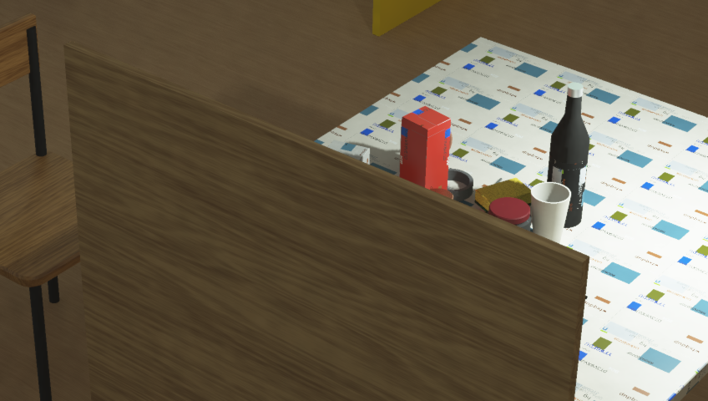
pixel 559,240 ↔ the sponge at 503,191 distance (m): 0.2
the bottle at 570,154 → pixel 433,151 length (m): 0.3
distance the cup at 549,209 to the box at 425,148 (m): 0.3
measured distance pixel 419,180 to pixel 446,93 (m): 0.5
